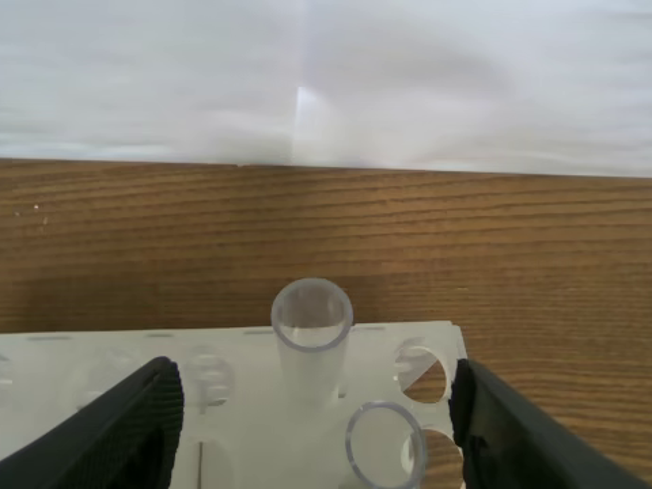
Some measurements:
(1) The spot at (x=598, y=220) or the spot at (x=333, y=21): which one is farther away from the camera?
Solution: the spot at (x=598, y=220)
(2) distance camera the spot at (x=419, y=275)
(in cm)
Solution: roughly 25.6 cm
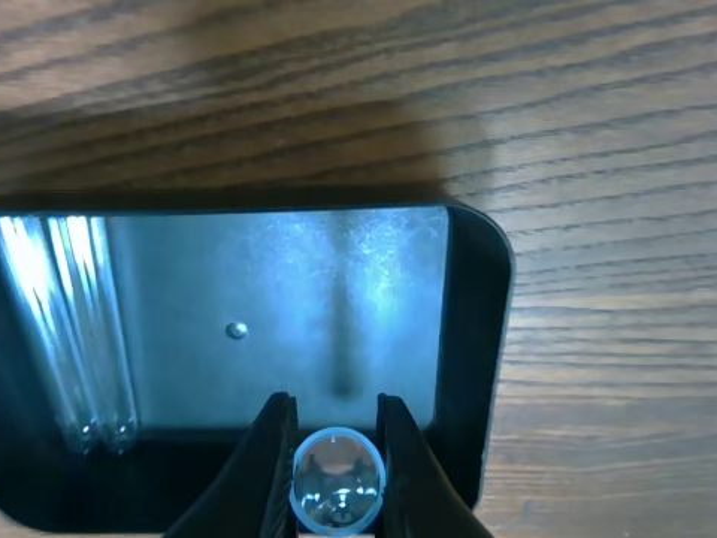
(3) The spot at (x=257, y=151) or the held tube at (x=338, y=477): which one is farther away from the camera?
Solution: the spot at (x=257, y=151)
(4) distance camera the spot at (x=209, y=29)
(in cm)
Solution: roughly 14.8 cm
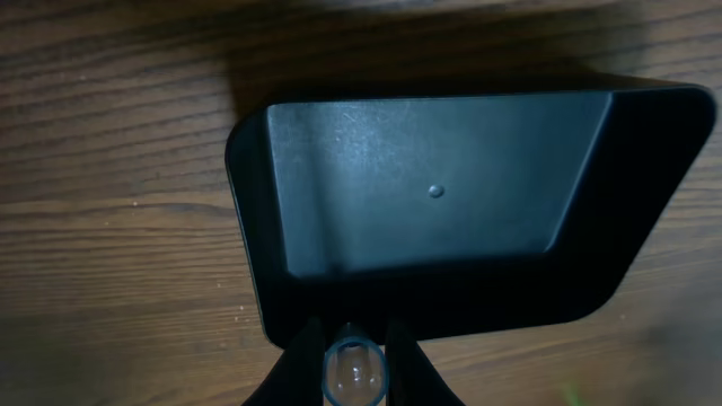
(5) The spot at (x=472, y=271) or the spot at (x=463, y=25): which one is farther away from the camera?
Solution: the spot at (x=472, y=271)
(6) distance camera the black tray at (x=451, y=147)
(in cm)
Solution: roughly 17.6 cm
